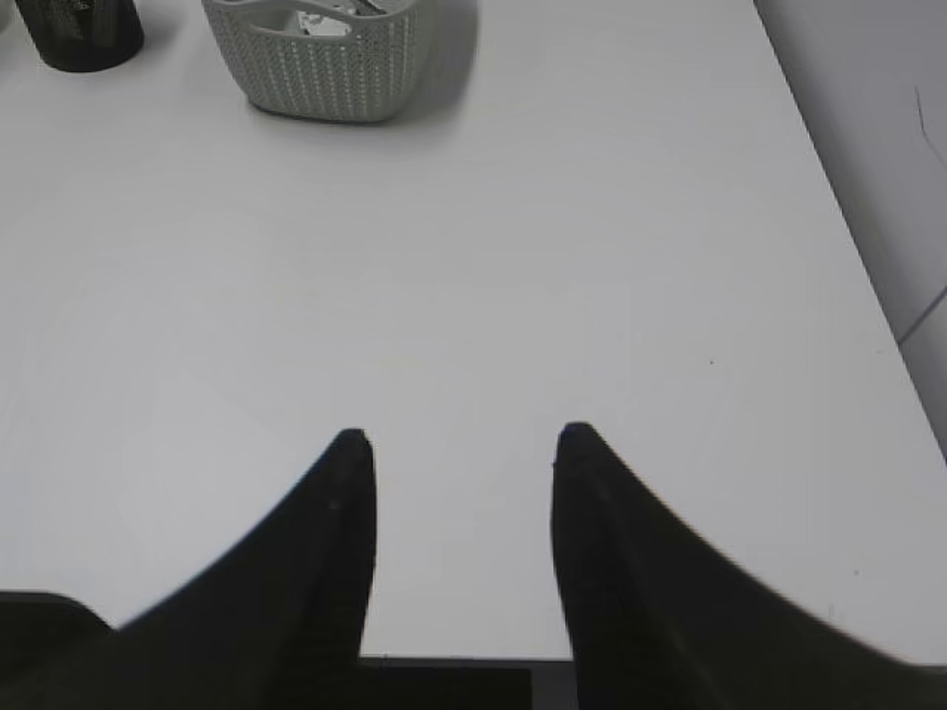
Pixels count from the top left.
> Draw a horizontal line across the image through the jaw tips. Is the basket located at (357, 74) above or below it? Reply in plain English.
The basket located at (357, 74) appears above the jaw tips in the image.
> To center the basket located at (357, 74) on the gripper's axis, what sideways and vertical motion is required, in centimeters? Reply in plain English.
6.6 cm to the left and 2.6 cm up in the gripper's frame.
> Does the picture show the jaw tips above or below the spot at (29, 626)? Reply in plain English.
In the picture, the jaw tips are above the spot at (29, 626).
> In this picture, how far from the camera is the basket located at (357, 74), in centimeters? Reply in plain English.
Estimated at 48.2 cm.
